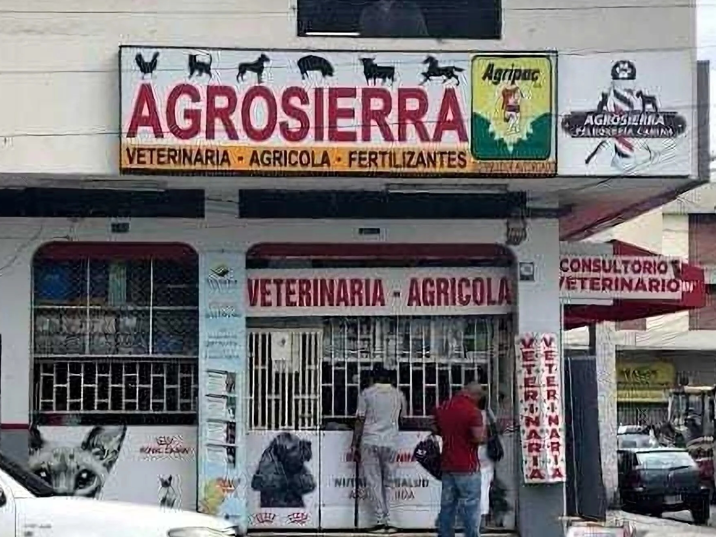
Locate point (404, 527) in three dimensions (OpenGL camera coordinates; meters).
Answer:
(0.48, -2.71, -16.07)

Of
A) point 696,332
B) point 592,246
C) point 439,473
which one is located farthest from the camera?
point 696,332

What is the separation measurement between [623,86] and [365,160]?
8.83 ft

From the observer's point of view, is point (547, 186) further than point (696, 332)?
No

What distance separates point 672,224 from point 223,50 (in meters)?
43.6

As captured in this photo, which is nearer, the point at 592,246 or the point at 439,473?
the point at 439,473

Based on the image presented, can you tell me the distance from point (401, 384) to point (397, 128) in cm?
291

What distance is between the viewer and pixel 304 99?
14929 mm

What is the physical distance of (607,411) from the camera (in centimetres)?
2808

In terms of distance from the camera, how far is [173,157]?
48.2ft

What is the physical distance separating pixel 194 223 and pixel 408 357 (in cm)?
268

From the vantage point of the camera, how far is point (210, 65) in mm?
14834

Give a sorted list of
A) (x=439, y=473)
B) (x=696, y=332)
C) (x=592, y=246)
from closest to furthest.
(x=439, y=473), (x=592, y=246), (x=696, y=332)

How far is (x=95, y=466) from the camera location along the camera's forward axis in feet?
51.7

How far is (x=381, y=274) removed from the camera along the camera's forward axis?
16219mm

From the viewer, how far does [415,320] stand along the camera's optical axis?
16.4 m

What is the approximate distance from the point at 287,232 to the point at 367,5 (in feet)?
8.16

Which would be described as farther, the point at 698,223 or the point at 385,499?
the point at 698,223

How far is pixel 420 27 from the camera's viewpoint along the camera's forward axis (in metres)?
15.9

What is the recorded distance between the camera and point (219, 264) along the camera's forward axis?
52.3ft

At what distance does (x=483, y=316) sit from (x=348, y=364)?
152cm

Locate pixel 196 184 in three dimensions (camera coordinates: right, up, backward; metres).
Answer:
(-1.61, 0.84, -15.37)

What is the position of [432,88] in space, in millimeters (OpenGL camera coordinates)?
(730, 1761, -15116)
